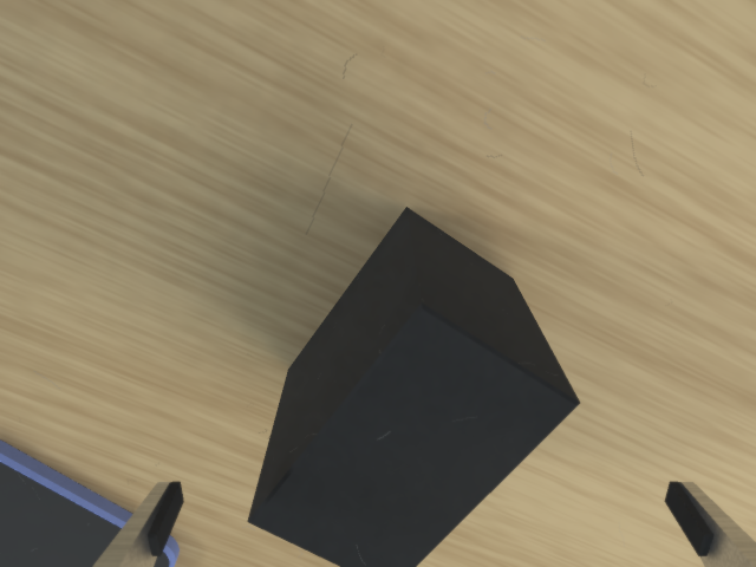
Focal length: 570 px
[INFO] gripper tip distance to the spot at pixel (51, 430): 0.163 m
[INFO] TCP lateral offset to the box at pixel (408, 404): 0.004 m to the left
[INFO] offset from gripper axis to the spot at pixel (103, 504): 0.120 m to the left, then 0.078 m down
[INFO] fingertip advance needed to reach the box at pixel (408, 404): 0.006 m
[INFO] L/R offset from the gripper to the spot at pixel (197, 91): 0.063 m to the left
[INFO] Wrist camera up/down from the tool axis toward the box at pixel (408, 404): up
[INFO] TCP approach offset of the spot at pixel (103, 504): 0.075 m
